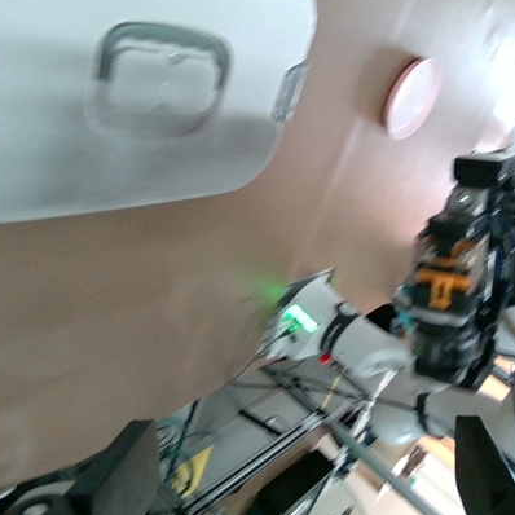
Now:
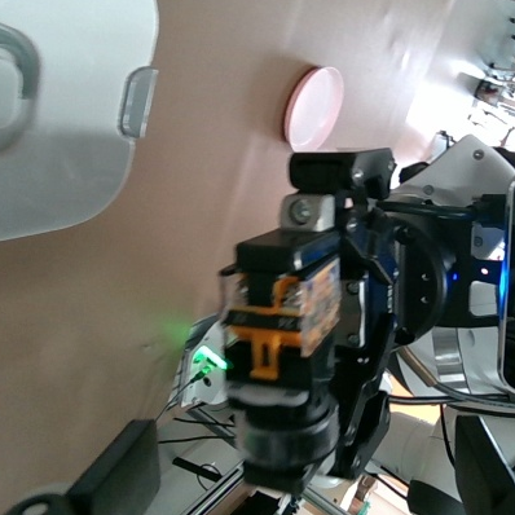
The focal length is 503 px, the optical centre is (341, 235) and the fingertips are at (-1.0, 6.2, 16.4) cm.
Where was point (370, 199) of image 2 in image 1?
[501, 193]
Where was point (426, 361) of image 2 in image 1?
out of view
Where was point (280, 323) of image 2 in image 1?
[453, 272]
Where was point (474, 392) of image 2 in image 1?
out of view
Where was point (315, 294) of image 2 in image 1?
[476, 256]
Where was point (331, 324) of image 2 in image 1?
[479, 278]
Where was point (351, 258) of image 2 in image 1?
[492, 234]
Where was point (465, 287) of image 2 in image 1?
out of view
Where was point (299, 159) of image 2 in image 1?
[461, 162]
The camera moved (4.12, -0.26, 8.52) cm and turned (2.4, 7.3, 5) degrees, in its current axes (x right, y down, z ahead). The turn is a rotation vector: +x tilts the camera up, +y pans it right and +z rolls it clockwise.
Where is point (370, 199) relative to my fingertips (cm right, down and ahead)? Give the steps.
In image 1: (501, 193)
Lens distortion: small
Without the rotation = (501, 193) rotated by (-2.4, -7.3, -5) degrees = (429, 205)
Parallax in x = 429 - 370 = 59 px
Pixels from centre = 429 - 341 = 88 px
Depth = (focal length * move right - pixels from centre * move ahead) / parallax = (503 * 4.12 - 88 * 8.52) / 59 = (2072.36 - 749.76) / 59 = 1322.6 / 59 = 22.4 cm
Right of the camera = (x - centre x) * depth / focal length = (370 - 341) * 22.4 / 503 = 1.3 cm
Down from the camera = (y - centre y) * depth / focal length = (199 - 235) * 22.4 / 503 = -1.6 cm
From the fingertips = (right, down, depth) - fingertips = (1.3, -1.6, 22.4) - (-1.0, 6.2, 16.4) = (2.3, -7.8, 6.0) cm
Would the fingertips close on that exact spot? no
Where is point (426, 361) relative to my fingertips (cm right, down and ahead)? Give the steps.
In image 1: out of view, so can't triangulate
Depth by eye ≈ 36.4 cm
Right of the camera = (x - centre x) * depth / focal length = (426 - 341) * 36.4 / 503 = 6.2 cm
Down from the camera = (y - centre y) * depth / focal length = (361 - 235) * 36.4 / 503 = 9.1 cm
From the fingertips = (right, down, depth) - fingertips = (6.2, 9.1, 36.4) - (-1.0, 6.2, 16.4) = (7.2, 2.9, 20.0) cm
Would the fingertips close on that exact spot? no
